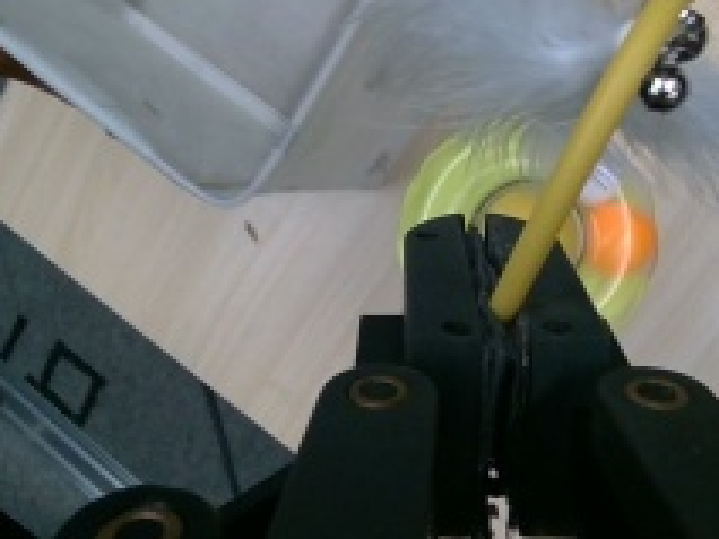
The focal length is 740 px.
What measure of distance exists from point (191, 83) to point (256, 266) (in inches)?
5.02

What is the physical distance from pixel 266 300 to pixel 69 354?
0.960m

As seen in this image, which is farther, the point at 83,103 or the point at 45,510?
the point at 45,510

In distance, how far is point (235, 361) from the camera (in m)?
0.522

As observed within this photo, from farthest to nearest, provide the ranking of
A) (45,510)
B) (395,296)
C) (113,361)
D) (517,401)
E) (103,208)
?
(45,510) → (113,361) → (103,208) → (395,296) → (517,401)

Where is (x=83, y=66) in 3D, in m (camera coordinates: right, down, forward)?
(-0.125, -0.093, 0.340)

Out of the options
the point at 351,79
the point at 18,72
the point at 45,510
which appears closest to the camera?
the point at 351,79

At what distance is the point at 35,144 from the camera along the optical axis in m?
0.554

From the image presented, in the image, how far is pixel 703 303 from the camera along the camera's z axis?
41.6 centimetres

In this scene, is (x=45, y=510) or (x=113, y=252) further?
(x=45, y=510)

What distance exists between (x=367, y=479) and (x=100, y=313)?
4.363ft

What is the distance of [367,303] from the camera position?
484mm

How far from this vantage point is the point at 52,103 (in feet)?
1.788

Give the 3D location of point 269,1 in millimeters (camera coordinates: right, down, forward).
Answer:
(-57, -173, 474)

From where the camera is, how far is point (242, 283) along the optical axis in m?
0.512

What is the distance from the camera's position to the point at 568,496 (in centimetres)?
8.5

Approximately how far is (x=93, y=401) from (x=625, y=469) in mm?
1387

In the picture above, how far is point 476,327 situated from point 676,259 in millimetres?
371

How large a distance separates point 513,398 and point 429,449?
0.081ft

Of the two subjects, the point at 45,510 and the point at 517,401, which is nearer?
the point at 517,401

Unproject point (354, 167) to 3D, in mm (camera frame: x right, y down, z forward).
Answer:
(-2, -55, 395)

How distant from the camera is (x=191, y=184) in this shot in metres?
0.294

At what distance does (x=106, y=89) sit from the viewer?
32.9 cm
